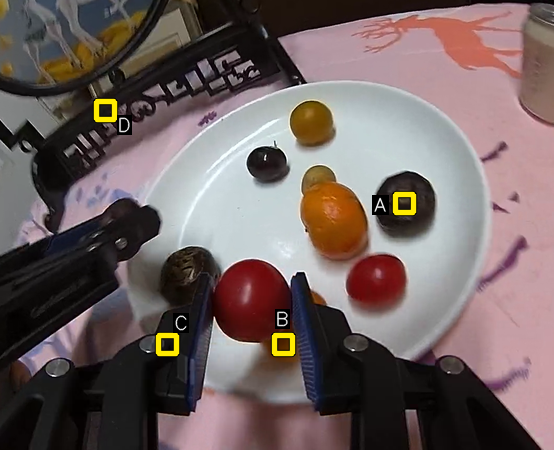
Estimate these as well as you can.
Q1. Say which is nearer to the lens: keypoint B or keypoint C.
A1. Keypoint C

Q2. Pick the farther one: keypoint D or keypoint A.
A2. Keypoint D

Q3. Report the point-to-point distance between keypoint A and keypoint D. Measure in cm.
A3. 35.7 centimetres

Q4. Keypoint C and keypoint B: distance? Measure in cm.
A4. 9.1 centimetres

